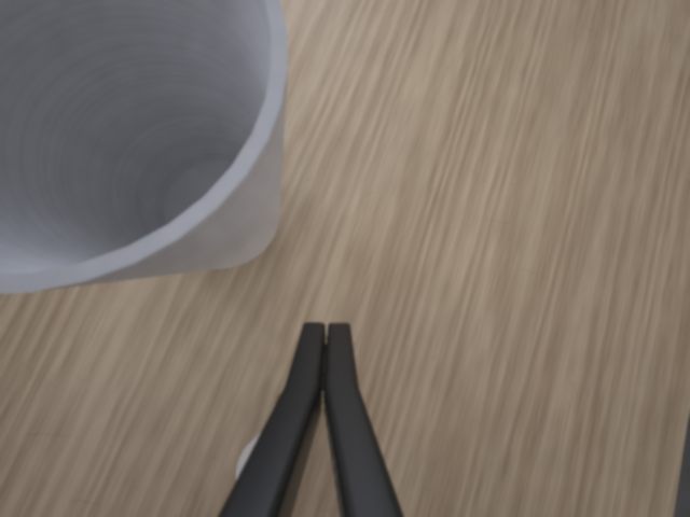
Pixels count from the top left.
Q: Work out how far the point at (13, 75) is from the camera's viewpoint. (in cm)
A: about 8 cm
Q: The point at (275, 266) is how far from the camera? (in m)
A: about 0.16 m
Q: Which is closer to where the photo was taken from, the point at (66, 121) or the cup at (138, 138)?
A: the point at (66, 121)
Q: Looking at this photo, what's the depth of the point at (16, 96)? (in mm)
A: about 80 mm
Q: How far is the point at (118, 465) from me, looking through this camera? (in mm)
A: about 135 mm
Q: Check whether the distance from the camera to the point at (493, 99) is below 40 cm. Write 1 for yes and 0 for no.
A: 1
